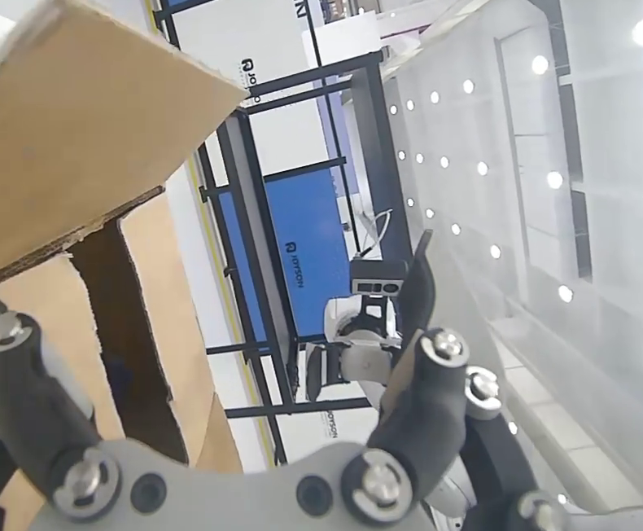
1. How far is point (595, 171) from me, looking through this camera? Spell it out.
four hundred forty-seven centimetres
2. Give me the range from the camera to point (249, 71). Spell it out.
two hundred seventy-five centimetres
3. Report the point-to-point distance between point (413, 47) and point (562, 123). Spell it out.
two hundred six centimetres
4. Does point (413, 47) lie beyond 300 centimetres of the camera?
yes
5. Quick one: point (435, 103) or point (427, 459), which is farther out from the camera?
point (435, 103)
6. Checking: how far is point (562, 123) from my camera right now? Spell it out.
four hundred sixty-nine centimetres
7. In three-dimensional space, how far apart are point (427, 459) and point (88, 456)? Spell it out.
five centimetres
8. Tell me the distance between point (595, 171) and point (435, 103). Spell it out.
two hundred thirty-nine centimetres
